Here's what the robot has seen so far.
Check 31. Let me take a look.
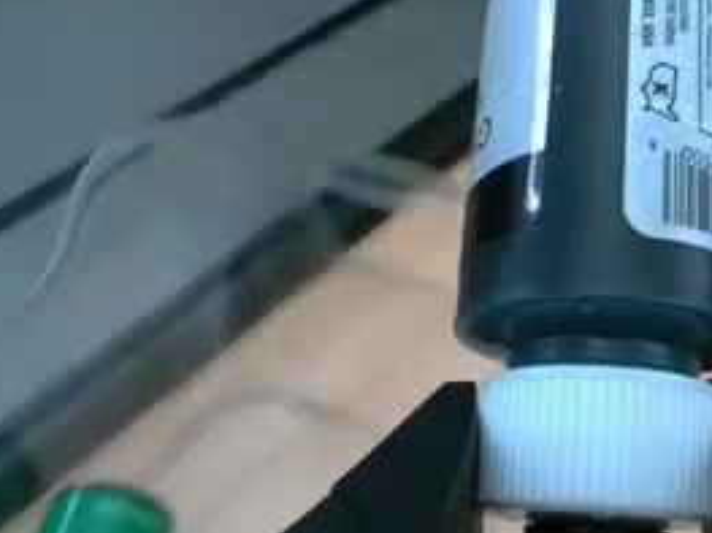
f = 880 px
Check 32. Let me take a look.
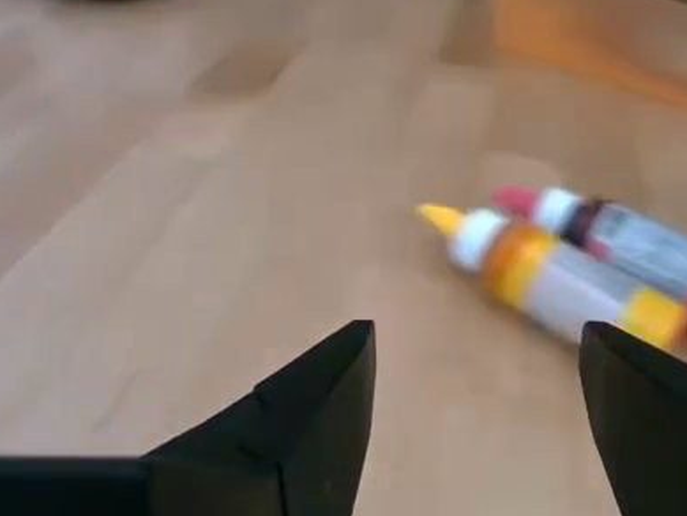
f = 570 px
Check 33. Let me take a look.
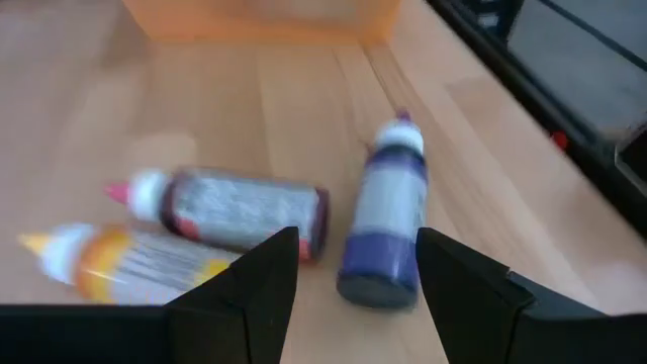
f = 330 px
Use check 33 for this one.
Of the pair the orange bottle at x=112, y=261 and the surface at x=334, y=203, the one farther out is the surface at x=334, y=203.
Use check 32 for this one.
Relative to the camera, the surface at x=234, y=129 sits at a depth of 34.2cm.
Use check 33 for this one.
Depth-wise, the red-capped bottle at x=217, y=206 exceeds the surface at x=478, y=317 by 8.5cm.
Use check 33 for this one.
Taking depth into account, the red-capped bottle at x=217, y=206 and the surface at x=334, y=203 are 6.9cm apart.
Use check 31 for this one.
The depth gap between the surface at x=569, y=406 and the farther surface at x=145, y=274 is 27.0cm.
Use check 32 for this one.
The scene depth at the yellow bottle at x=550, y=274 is 22.2cm.
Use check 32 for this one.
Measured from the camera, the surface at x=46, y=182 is 30.4cm away.
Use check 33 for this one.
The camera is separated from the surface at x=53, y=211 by 19.6cm.
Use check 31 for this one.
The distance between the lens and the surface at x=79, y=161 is 194.2cm.
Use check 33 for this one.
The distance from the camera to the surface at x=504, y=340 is 6.1cm.
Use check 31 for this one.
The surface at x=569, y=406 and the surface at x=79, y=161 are 195.6cm apart.
